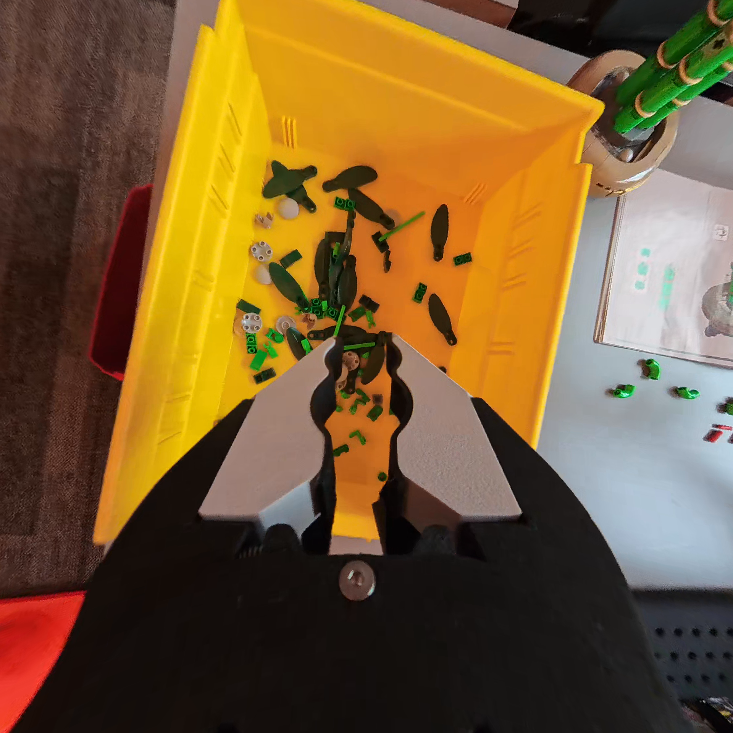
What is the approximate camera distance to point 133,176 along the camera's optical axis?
86.3 centimetres

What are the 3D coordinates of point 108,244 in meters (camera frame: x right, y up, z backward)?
(-0.721, 0.340, -0.859)

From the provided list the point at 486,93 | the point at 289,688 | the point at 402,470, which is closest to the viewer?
the point at 289,688

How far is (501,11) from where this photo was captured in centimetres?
27.3

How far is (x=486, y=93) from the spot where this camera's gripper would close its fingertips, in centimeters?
16.3

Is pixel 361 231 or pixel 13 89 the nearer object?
pixel 361 231

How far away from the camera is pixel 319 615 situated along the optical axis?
0.152ft

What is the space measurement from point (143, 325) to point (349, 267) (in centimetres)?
15.3

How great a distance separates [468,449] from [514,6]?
403mm

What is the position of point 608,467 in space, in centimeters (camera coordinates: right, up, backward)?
(23.9, -10.0, -30.4)

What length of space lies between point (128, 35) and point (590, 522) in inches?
55.71

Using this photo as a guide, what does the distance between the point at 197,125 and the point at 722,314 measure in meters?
0.476

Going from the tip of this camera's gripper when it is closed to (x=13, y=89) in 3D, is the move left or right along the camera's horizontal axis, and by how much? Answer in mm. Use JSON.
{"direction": "left", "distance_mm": 929}

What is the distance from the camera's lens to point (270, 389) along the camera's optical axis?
9.9cm

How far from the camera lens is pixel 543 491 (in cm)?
6.8

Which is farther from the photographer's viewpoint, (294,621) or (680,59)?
(680,59)

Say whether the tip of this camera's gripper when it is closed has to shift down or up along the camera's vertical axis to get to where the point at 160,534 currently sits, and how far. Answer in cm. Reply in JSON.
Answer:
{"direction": "down", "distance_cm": 4.7}

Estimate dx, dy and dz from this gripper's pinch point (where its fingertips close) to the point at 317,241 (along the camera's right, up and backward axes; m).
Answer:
(-0.040, 0.088, -0.098)

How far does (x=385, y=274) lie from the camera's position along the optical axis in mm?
260

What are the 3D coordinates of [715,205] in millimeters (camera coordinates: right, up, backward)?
(351, 162, -310)

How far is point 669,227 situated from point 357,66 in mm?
332

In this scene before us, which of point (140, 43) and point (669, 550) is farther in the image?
point (140, 43)

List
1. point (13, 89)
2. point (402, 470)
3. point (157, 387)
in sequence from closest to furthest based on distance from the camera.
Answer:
point (402, 470), point (157, 387), point (13, 89)

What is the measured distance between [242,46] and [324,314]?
161 millimetres

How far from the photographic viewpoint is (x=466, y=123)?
7.86 inches

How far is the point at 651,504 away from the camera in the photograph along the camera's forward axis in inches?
12.35

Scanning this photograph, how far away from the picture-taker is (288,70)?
0.186 meters
